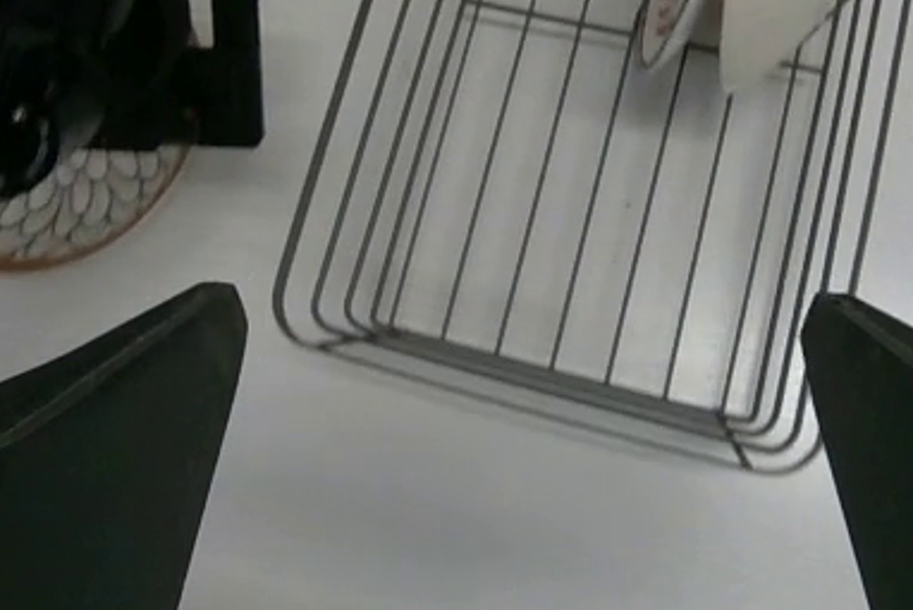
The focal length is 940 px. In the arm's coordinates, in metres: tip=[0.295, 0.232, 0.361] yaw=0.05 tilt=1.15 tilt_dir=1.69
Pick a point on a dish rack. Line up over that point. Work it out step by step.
Dish rack: at (567, 235)
Spot straight below the gripper: (629, 413)
Offset right in the image ~ -0.030 m
Offset up in the image ~ 0.097 m
Image right, in the arm's axes = (cos(yaw), sin(yaw)) = (cos(0.05), sin(0.05)) = (0.999, 0.050)
Image up, in the arm's axes = (-sin(yaw), cos(yaw)) = (-0.050, 0.999)
Move = offset right * image right + offset up * image up = -0.030 * (0.999, 0.050) + 0.097 * (-0.050, 0.999) = (-0.035, 0.095) m
Target = tip + move = (0.295, 0.232) + (-0.035, 0.095) = (0.260, 0.327) m
Distance to move = sqrt((-0.035)**2 + 0.095**2) = 0.101 m
Lined up to begin with (within 0.02 m)? 0.101 >= 0.02, so no
